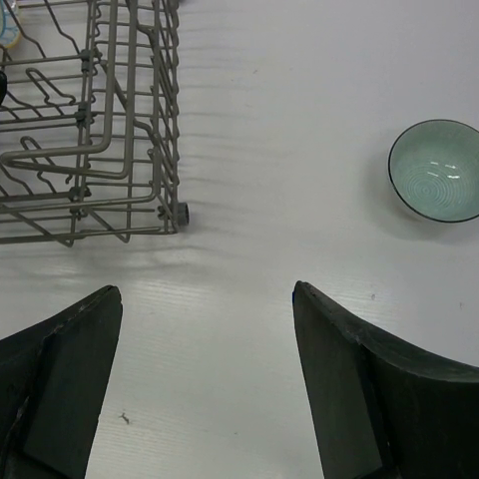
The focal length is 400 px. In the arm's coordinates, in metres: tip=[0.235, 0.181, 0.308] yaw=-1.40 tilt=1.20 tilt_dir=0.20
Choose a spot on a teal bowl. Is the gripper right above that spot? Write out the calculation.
Teal bowl: at (445, 169)
Going straight down, the gripper lands at: (240, 345)
Gap right in the picture: about 0.233 m
Gap up in the picture: about 0.182 m
Picture right, in the arm's axes = (cos(yaw), sin(yaw)) = (cos(-1.40), sin(-1.40)) = (0.170, -0.985)
Picture up, in the arm's axes = (-sin(yaw), cos(yaw)) = (0.985, 0.170)
Move = gap right * picture right + gap up * picture up = 0.233 * (0.170, -0.985) + 0.182 * (0.985, 0.170) = (0.219, -0.199) m
Target = tip + move = (0.235, 0.181) + (0.219, -0.199) = (0.454, -0.018) m
Distance to move = sqrt(0.219^2 + (-0.199)^2) = 0.296 m
Lined up (within 0.02 m)? 0.296 >= 0.02, so no
